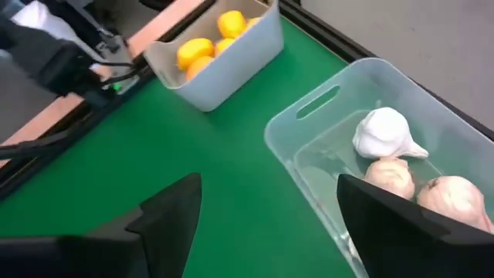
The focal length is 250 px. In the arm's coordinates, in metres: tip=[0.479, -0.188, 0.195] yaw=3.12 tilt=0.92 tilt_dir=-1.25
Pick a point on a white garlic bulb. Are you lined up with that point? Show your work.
White garlic bulb: pixel (383, 140)
Going straight down, the gripper lands at: (329, 237)
Offset right in the picture ≈ 0.066 m
Offset up in the picture ≈ 0.075 m
Picture right, in the arm's axes = (cos(yaw), sin(yaw)) = (cos(3.12), sin(3.12)) = (-1.000, 0.022)
Picture up, in the arm's axes = (-sin(yaw), cos(yaw)) = (-0.022, -1.000)
Move = offset right * picture right + offset up * picture up = 0.066 * (-1.000, 0.022) + 0.075 * (-0.022, -1.000) = (-0.068, -0.074) m
New position = tip + move = (0.479, -0.188) + (-0.068, -0.074) = (0.411, -0.262) m
Length of the move = sqrt((-0.068)^2 + (-0.074)^2) = 0.100 m
Lined up (within 0.02 m)? 0.100 >= 0.02, so no
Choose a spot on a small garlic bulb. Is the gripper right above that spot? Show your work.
Small garlic bulb: pixel (388, 174)
Going straight down, the gripper lands at: (329, 237)
Offset right in the picture ≈ 0.065 m
Offset up in the picture ≈ 0.046 m
Picture right, in the arm's axes = (cos(yaw), sin(yaw)) = (cos(3.12), sin(3.12)) = (-1.000, 0.022)
Picture up, in the arm's axes = (-sin(yaw), cos(yaw)) = (-0.022, -1.000)
Move = offset right * picture right + offset up * picture up = 0.065 * (-1.000, 0.022) + 0.046 * (-0.022, -1.000) = (-0.066, -0.045) m
New position = tip + move = (0.479, -0.188) + (-0.066, -0.045) = (0.413, -0.233) m
Length of the move = sqrt((-0.066)^2 + (-0.045)^2) = 0.080 m
Lined up (within 0.02 m)? 0.080 >= 0.02, so no
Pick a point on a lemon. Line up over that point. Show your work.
Lemon: pixel (197, 49)
Going straight down, the gripper lands at: (329, 237)
Offset right in the picture ≈ -0.150 m
Offset up in the picture ≈ 0.277 m
Picture right, in the arm's axes = (cos(yaw), sin(yaw)) = (cos(3.12), sin(3.12)) = (-1.000, 0.022)
Picture up, in the arm's axes = (-sin(yaw), cos(yaw)) = (-0.022, -1.000)
Move = offset right * picture right + offset up * picture up = -0.150 * (-1.000, 0.022) + 0.277 * (-0.022, -1.000) = (0.144, -0.280) m
New position = tip + move = (0.479, -0.188) + (0.144, -0.280) = (0.623, -0.468) m
Length of the move = sqrt(0.144^2 + (-0.280)^2) = 0.315 m
Lined up already (within 0.02 m)? 0.315 >= 0.02, so no
